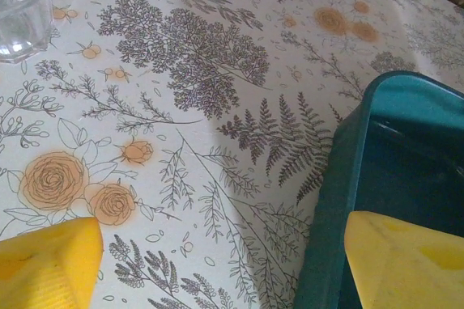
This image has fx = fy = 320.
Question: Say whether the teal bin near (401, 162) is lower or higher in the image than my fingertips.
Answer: Higher

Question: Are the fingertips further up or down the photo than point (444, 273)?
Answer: Up

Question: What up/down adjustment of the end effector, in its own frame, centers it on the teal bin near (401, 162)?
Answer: 83 mm down

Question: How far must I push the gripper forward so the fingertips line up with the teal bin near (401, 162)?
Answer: 156 mm

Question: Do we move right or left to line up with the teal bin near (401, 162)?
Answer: Right

